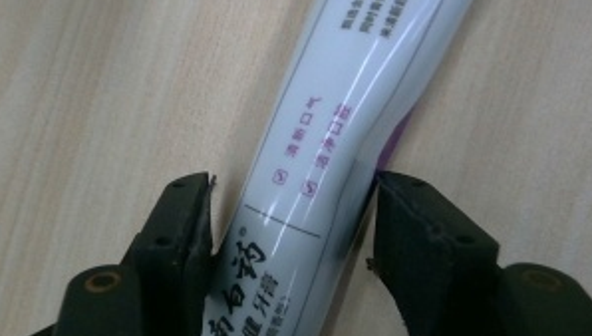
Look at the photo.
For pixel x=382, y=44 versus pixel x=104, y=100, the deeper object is pixel x=104, y=100.
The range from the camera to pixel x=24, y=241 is 4.7 inches.
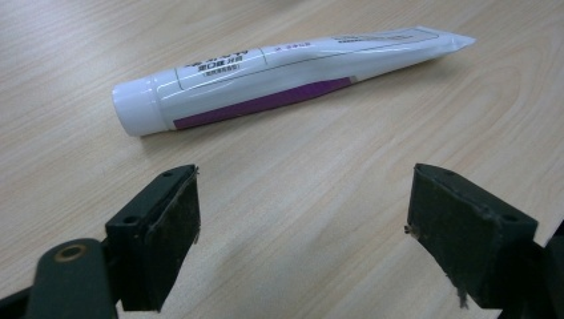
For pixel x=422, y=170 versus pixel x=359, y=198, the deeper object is pixel x=359, y=198.
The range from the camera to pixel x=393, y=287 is 4.6 inches.
